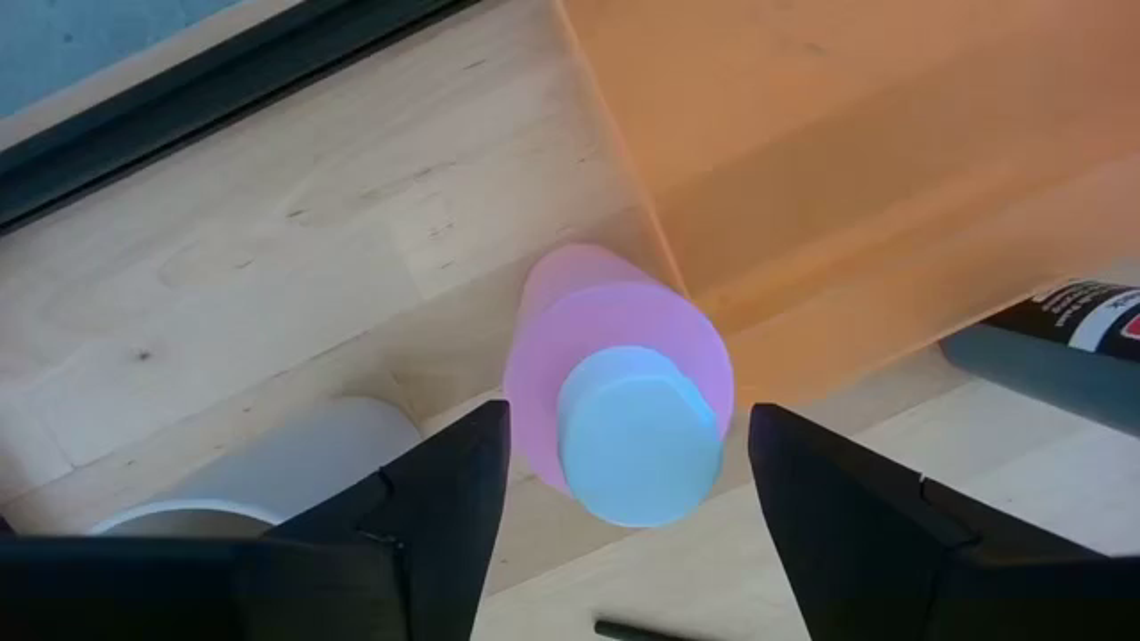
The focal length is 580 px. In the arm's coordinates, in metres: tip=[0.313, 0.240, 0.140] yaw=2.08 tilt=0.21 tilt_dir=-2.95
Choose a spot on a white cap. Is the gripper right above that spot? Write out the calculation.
White cap: at (620, 385)
Where the gripper would land: (628, 427)
Gap right in the picture ≈ -0.003 m
Gap up in the picture ≈ 0.012 m
Picture right, in the arm's axes = (cos(yaw), sin(yaw)) = (cos(2.08), sin(2.08)) = (-0.487, 0.873)
Picture up, in the arm's axes = (-sin(yaw), cos(yaw)) = (-0.873, -0.487)
Move = gap right × picture right + gap up × picture up = -0.003 × (-0.487, 0.873) + 0.012 × (-0.873, -0.487) = (-0.009, -0.008) m
New position = tip + move = (0.313, 0.240) + (-0.009, -0.008) = (0.304, 0.232) m
Length of the move = √((-0.009)² + (-0.008)²) = 0.012 m
Lined up (within 0.02 m)? 0.012 < 0.02, so yes
